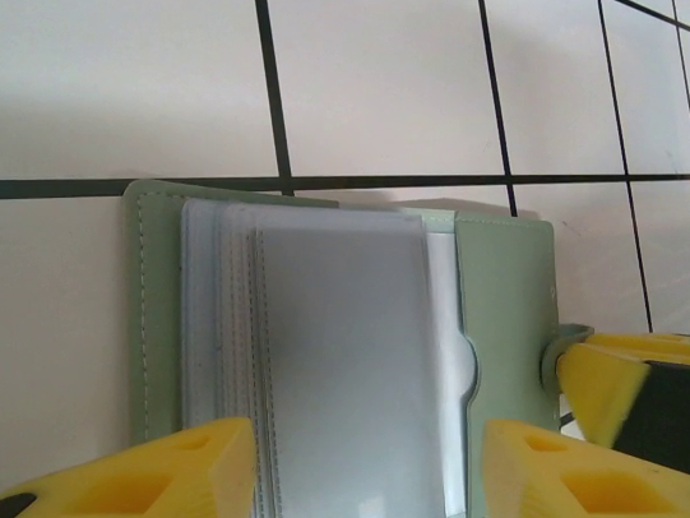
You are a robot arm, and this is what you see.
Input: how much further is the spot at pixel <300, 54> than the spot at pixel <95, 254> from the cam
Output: 3.6 centimetres
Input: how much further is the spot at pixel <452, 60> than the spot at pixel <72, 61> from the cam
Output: 7.2 centimetres
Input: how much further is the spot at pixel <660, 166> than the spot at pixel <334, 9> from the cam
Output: 12.1 centimetres
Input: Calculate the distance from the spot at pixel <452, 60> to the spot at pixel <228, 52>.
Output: 8.9 centimetres
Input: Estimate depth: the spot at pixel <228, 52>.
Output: 13.5 centimetres
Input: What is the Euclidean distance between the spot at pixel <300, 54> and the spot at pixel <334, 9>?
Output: 2.2 centimetres
